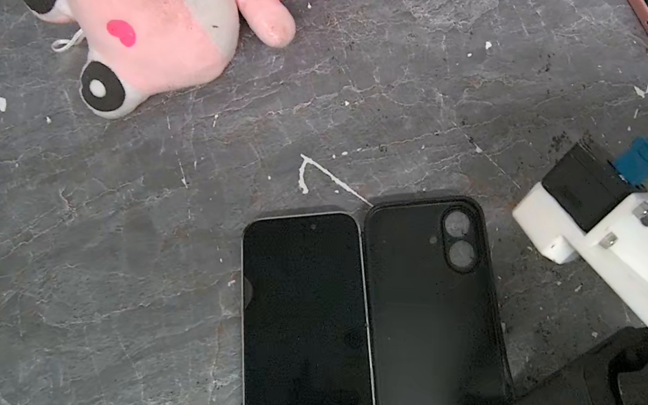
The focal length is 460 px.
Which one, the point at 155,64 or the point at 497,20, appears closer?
the point at 155,64

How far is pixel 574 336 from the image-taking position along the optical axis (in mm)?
264

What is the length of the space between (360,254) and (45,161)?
20.8cm

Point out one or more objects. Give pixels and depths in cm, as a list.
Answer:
- empty black phone case (433, 345): 26.4 cm

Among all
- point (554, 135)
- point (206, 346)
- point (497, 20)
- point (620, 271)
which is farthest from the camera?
point (497, 20)

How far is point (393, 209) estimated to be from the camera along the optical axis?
289 mm

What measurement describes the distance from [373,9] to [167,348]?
253mm

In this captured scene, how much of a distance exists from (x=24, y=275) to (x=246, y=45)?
0.631 feet

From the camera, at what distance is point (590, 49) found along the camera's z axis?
320mm

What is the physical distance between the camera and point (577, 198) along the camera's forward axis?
0.185 m

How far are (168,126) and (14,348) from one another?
0.147 meters

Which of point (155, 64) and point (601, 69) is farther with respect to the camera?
point (601, 69)

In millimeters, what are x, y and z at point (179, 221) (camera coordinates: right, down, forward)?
(-87, 10, 295)

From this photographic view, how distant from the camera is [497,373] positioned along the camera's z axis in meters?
0.258

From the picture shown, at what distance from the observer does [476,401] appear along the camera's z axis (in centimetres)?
25.5

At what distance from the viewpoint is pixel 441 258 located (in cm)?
27.9

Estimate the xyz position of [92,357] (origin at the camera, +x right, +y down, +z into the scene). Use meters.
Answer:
(-0.127, 0.081, 0.273)

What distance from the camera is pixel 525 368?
26.0 centimetres
